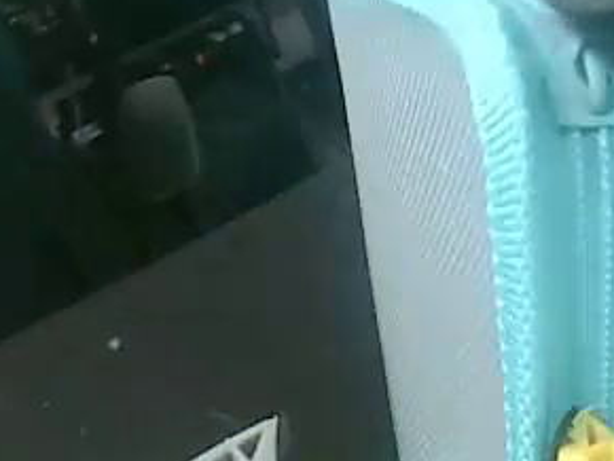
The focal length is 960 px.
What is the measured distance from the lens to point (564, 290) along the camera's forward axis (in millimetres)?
128

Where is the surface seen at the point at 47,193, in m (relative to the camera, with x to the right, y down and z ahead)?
(-0.182, -0.026, 0.695)

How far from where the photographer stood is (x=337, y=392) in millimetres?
414

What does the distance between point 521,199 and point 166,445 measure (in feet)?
1.110

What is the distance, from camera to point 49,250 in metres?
0.711

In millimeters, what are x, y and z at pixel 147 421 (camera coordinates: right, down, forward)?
(-74, 89, 451)

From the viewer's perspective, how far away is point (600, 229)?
12.5 cm

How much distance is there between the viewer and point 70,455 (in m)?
0.456

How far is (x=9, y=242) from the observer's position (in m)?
0.698

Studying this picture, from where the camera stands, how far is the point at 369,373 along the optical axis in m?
0.416

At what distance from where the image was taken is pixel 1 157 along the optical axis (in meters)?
0.670

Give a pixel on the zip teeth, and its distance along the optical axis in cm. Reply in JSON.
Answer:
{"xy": [591, 256], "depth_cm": 12.6}

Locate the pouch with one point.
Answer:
[422,233]
